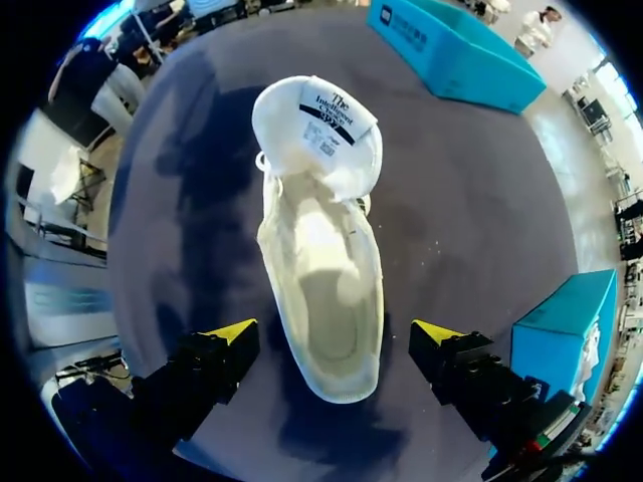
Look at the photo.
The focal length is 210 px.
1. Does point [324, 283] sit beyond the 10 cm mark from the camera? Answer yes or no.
yes
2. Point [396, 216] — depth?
24 cm
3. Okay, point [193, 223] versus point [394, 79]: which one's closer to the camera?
point [193, 223]
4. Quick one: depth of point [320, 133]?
11 cm
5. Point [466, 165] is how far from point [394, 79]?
20 cm
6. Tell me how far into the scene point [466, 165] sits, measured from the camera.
26 cm
